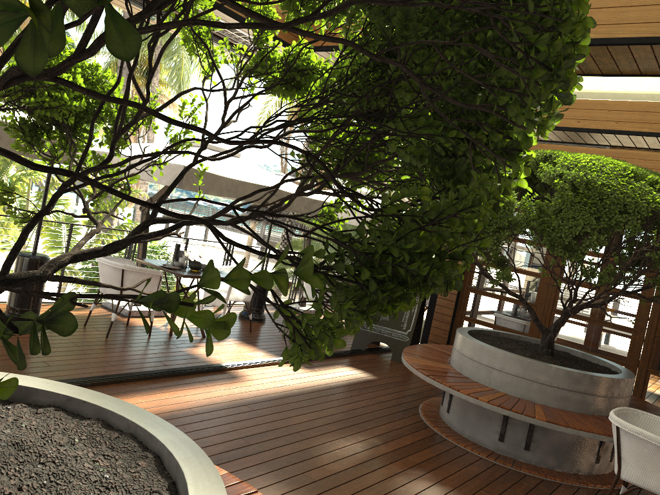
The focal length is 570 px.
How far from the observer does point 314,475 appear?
12.2 ft

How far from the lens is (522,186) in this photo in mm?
924

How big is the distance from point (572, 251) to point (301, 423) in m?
2.48

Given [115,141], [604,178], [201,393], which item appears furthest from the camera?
[201,393]

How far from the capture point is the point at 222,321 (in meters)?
0.49

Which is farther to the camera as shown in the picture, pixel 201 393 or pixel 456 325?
pixel 456 325

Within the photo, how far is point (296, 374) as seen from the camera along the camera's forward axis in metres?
5.99

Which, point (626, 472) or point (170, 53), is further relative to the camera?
point (170, 53)

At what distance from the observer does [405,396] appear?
600 centimetres

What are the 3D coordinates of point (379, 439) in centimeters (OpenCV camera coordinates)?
(40, 164, 462)

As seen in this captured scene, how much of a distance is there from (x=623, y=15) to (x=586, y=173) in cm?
134

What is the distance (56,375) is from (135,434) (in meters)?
3.08

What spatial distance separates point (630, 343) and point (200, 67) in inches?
1034

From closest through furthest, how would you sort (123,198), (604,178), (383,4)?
(383,4), (123,198), (604,178)

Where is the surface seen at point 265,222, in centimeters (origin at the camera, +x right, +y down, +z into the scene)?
(-285, -65, 2541)

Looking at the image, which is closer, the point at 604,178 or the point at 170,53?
the point at 604,178

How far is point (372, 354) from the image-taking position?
7695 mm

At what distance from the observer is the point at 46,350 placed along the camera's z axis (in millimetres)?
380

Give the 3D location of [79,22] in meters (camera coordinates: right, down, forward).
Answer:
(-0.26, -0.22, 0.58)

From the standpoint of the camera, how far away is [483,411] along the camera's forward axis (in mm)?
4939

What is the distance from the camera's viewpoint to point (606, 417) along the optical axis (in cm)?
471

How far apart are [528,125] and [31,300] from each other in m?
5.81

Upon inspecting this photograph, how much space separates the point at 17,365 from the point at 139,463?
1528 mm
